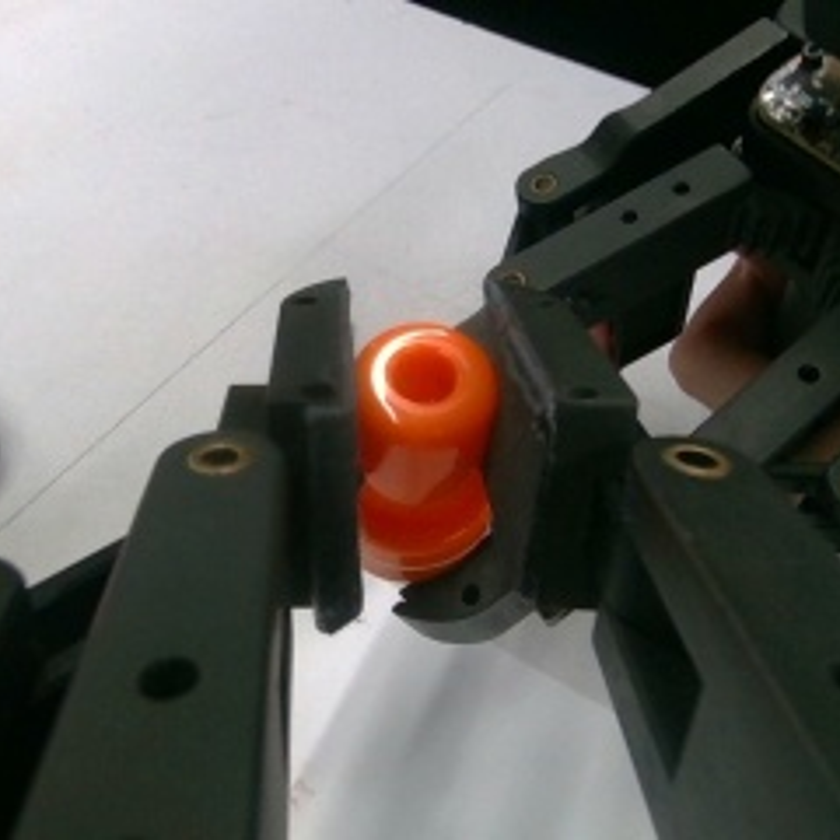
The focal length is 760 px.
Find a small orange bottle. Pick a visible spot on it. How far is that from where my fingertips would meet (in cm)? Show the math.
Where the fingertips would meet: at (397, 387), depth ≈ 10.8 cm
Small orange bottle: at (428, 379), depth ≈ 9.9 cm
Ahead = object depth - fingertip depth = 9.9 - 10.8 = -0.9 cm
Right of the fingertips ≈ 0.4 cm
Down from the fingertips ≈ -0.1 cm
Distance = √(ahead² + right² + down²) = √((-0.9)² + 0.4² + (-0.1)²) = 1.0 cm
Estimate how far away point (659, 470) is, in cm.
7.1
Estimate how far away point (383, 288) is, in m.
0.268
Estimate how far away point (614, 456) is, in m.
0.080
